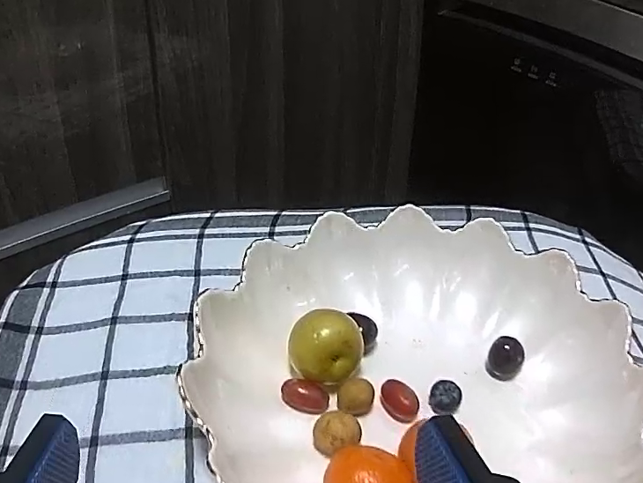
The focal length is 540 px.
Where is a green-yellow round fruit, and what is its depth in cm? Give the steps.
Position in the image: (323, 343)
Opposite edges: (291, 333), (361, 357)
Apparent size = sqrt((361 - 291)^2 + (357 - 333)^2) = 74 px
Real size: about 4.7 cm
Depth = focal length * real size / apparent size = 540 * 4.7 / 74 = 34.3 cm
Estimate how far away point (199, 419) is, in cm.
26.7
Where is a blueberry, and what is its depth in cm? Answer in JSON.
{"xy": [505, 359], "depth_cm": 33.5}
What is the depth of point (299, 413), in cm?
33.1
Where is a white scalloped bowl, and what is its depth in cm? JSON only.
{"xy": [568, 422], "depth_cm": 29.8}
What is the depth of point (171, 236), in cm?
49.5
